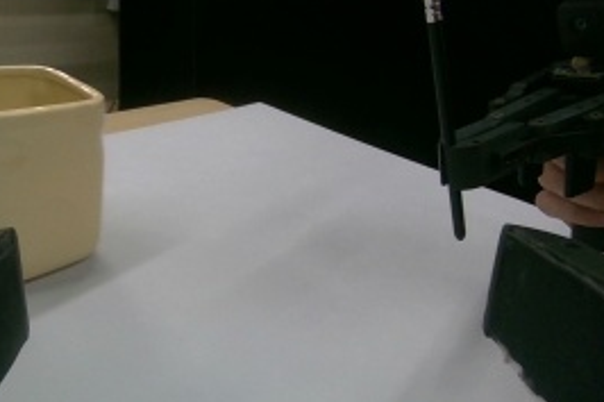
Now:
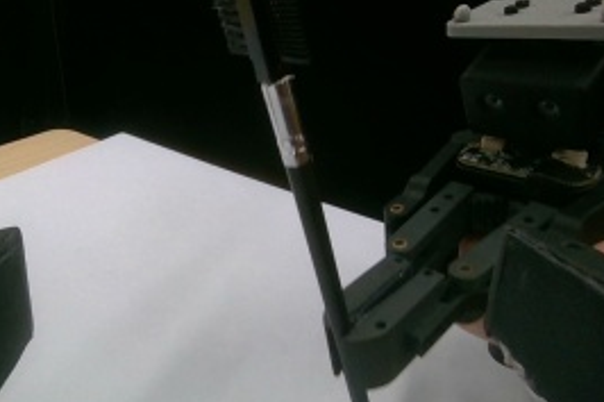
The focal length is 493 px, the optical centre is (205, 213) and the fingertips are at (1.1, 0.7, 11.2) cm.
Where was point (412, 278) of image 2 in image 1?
[502, 125]
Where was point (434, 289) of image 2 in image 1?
[516, 130]
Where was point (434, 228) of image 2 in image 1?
[524, 108]
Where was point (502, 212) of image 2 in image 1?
[577, 100]
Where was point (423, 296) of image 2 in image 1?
[507, 130]
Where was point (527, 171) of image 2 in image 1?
[602, 73]
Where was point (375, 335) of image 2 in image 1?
[471, 145]
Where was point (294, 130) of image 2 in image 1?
out of view
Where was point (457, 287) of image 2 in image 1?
[532, 133]
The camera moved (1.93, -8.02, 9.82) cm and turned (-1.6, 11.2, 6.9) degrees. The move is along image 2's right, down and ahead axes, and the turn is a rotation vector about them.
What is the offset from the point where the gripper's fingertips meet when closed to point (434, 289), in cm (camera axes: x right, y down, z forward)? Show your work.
Same point in image 1: (516, 130)
Lens distortion: small
With the camera's turn undone = (516, 130) rotated by (1.6, -11.2, -6.9) degrees = (385, 96)
Disparity in y = 96 - 289 = -193 px
Pixels from centre = 96 - 213 = -117 px
Depth = (focal length * move down - pixels from centre * move ahead) / disparity = (493 * (-8.02) - (-117) * 9.82) / (-193) = (-3953.86 - (-1148.94)) / (-193) = -2804.92 / (-193) = 14.5 cm
Right of the camera = (x - centre x) * depth / focal length = (434 - 205) * 14.5 / 493 = 6.7 cm
Down from the camera = (y - centre y) * depth / focal length = (289 - 213) * 14.5 / 493 = 2.2 cm
From the fingertips = (right, down, depth) - fingertips = (6.7, 2.2, 14.5) - (1.1, 0.7, 11.2) = (5.6, 1.5, 3.3) cm
Would the fingertips close on that exact spot? no
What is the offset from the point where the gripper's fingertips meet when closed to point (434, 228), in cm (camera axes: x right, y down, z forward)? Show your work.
Same point in image 1: (524, 108)
Lens distortion: small
With the camera's turn undone = (524, 108) rotated by (1.6, -11.2, -6.9) degrees = (389, 75)
Disparity in y = 75 - 228 = -153 px
Pixels from centre = 75 - 213 = -138 px
Depth = (focal length * move down - pixels from centre * move ahead) / disparity = (493 * (-8.02) - (-138) * 9.82) / (-153) = (-3953.86 - (-1355.16)) / (-153) = -2598.7 / (-153) = 17.0 cm
Right of the camera = (x - centre x) * depth / focal length = (434 - 205) * 17.0 / 493 = 7.9 cm
Down from the camera = (y - centre y) * depth / focal length = (228 - 213) * 17.0 / 493 = 0.5 cm
From the fingertips = (right, down, depth) - fingertips = (7.9, 0.5, 17.0) - (1.1, 0.7, 11.2) = (6.8, -0.2, 5.8) cm
Would the fingertips close on that exact spot? no
